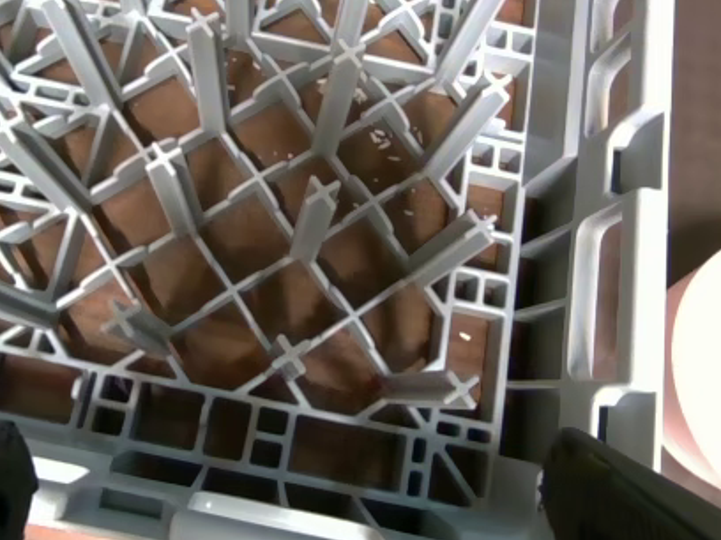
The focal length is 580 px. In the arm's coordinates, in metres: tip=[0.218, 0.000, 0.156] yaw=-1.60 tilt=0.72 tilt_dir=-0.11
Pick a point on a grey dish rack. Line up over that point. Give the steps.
Grey dish rack: at (246, 286)
Spot straight below the gripper: (258, 425)
Offset right in the picture ≈ -0.007 m
Offset up in the picture ≈ 0.060 m
Picture right, in the arm's axes = (cos(yaw), sin(yaw)) = (cos(-1.60), sin(-1.60)) = (-0.029, -1.000)
Picture up, in the arm's axes = (-sin(yaw), cos(yaw)) = (1.000, -0.029)
Move = offset right × picture right + offset up × picture up = -0.007 × (-0.029, -1.000) + 0.060 × (1.000, -0.029) = (0.060, 0.005) m
Target = tip + move = (0.218, 0.000) + (0.060, 0.005) = (0.278, 0.005) m
Length of the move = √(0.060² + 0.005²) = 0.060 m
Lined up before the move (within 0.02 m)? 0.060 ≥ 0.02, so no
